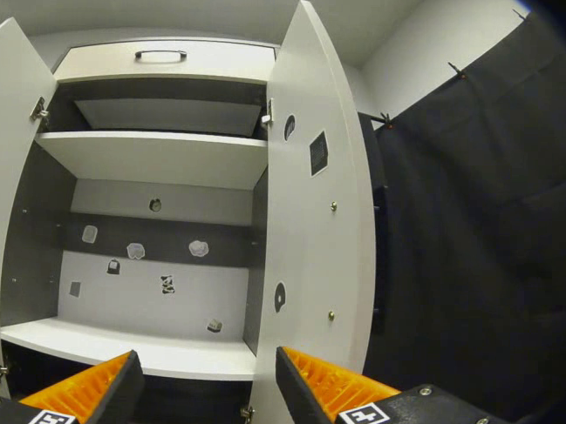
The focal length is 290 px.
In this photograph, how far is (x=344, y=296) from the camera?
0.666 feet

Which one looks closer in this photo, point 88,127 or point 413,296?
point 88,127

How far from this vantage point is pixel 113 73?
0.456 m

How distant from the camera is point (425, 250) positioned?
35.43 inches

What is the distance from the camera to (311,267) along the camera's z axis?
27.0cm

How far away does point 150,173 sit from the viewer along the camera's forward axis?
2.075ft

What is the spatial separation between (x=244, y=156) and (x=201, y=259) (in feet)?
1.110

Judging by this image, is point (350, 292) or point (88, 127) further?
point (88, 127)

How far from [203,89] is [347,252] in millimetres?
515

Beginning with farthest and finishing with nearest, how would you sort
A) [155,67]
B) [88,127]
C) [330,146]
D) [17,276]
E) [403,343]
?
[403,343] → [88,127] → [155,67] → [17,276] → [330,146]

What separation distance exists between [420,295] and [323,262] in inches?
31.61

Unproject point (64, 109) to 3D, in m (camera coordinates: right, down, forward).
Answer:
(-0.492, -0.293, 0.467)

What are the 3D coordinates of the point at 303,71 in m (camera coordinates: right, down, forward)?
(0.040, -0.204, 0.323)

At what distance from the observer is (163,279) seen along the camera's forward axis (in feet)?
2.134

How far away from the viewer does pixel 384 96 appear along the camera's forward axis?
1.826 meters

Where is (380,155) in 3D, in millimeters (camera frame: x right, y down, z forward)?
(471, -294, 1236)

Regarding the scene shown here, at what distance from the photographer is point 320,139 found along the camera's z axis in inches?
10.99

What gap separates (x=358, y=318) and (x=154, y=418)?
1.762 feet

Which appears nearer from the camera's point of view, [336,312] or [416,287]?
[336,312]

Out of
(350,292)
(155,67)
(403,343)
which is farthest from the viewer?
(403,343)

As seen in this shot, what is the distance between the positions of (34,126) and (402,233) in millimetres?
1191

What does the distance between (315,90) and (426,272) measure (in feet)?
2.723

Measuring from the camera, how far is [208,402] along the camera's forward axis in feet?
1.627
